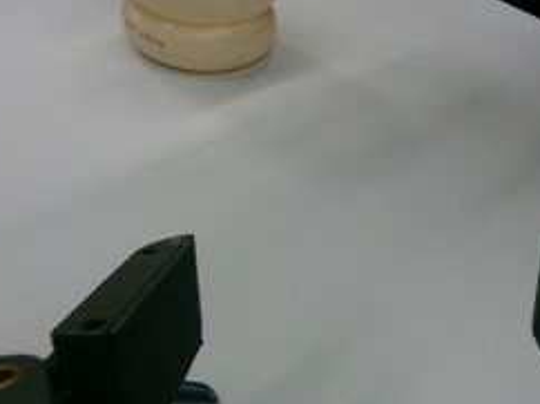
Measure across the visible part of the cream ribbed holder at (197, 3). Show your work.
Real size ≈ 9.4 cm
Opposite edges: (123, 16), (273, 16)
Size in the image = 273 - 123 = 150 px
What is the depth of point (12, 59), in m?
0.295
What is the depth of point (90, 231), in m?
0.215
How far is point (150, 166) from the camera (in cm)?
25.0
